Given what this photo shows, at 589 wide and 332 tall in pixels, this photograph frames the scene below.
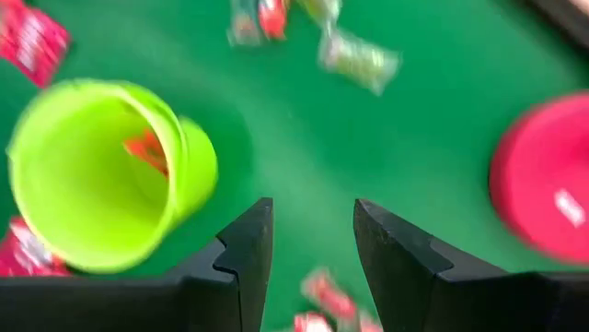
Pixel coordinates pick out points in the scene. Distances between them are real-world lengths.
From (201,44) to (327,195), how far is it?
214mm

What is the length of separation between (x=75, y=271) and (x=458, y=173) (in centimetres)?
46.4

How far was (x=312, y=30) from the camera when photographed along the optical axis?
1.006ft

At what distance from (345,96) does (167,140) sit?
0.579ft

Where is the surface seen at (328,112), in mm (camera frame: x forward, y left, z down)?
(310, -36, -54)

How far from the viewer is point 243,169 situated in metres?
0.331

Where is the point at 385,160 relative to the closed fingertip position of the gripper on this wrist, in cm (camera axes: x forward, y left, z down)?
(19.4, -8.2, -2.3)

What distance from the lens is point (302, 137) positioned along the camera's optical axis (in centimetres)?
31.7

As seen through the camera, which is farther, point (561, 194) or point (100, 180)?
point (100, 180)

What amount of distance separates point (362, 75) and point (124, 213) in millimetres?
284

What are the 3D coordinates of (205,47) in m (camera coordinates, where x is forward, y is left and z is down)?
(0.329, 0.096, -0.129)

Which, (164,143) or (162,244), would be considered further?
(162,244)

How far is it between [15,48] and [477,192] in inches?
21.96

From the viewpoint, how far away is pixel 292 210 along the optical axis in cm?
32.5

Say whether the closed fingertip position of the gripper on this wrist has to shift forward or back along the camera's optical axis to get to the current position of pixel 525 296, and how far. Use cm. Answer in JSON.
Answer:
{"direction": "back", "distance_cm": 7.0}

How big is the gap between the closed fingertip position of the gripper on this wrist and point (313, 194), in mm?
211

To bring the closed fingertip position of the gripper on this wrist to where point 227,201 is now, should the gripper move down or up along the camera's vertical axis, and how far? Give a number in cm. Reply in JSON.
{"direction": "down", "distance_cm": 2.2}

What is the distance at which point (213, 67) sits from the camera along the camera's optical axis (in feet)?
1.080

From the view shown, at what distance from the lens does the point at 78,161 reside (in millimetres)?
288

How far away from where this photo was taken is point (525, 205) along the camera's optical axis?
0.261 meters

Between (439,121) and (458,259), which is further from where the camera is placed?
(439,121)

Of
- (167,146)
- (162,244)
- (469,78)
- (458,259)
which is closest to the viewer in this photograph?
(458,259)

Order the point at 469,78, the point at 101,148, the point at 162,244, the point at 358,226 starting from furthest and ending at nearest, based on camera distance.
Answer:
1. the point at 162,244
2. the point at 101,148
3. the point at 469,78
4. the point at 358,226

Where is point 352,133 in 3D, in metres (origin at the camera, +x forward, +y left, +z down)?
(0.307, -0.061, -0.032)

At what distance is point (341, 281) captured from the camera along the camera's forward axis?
320 millimetres

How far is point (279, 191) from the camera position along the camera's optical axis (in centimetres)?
32.6

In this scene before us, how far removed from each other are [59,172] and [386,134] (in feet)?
1.020
